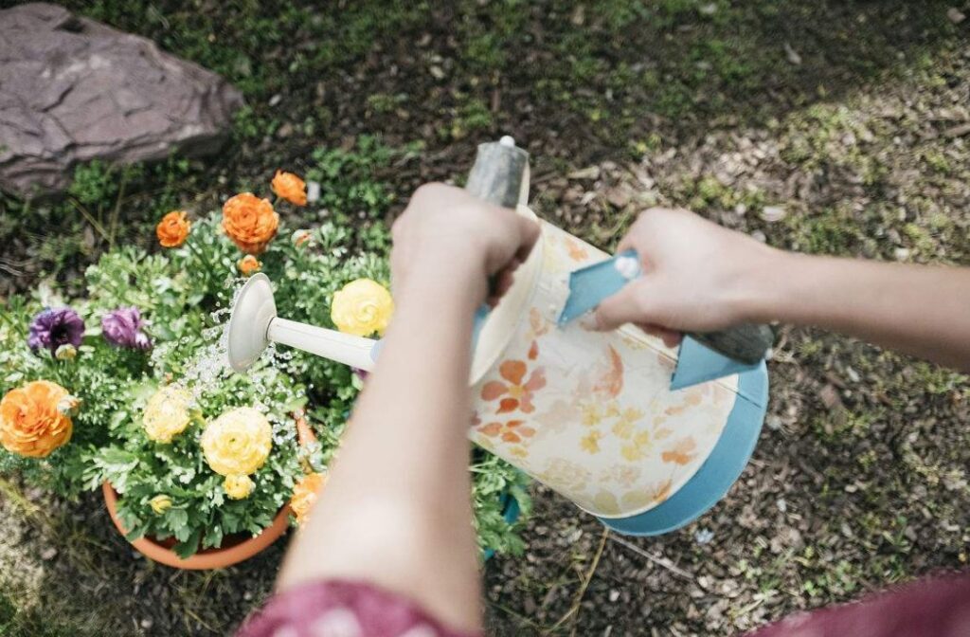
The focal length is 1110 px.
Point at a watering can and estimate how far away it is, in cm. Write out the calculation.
Position in the image: (575, 377)
Opposite edges: (253, 277), (750, 447)
Span in pixels = √((750 - 253)² + (447 - 277)²) = 525 px
Physical span ≈ 39.2 cm
Depth = focal length × physical span / span in pixels = 1110 × 39.2 / 525 = 82.9 cm
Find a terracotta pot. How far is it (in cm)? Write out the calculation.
Position in the image: (229, 544)
Opposite edges: (139, 552), (289, 509)
Span in pixels = √((289 - 139)² + (552 - 509)²) = 156 px
Physical span ≈ 16.0 cm
Depth = focal length × physical span / span in pixels = 1110 × 16.0 / 156 = 113.8 cm
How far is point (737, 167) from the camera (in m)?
1.423
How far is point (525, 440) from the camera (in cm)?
84.8
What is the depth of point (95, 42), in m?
1.383
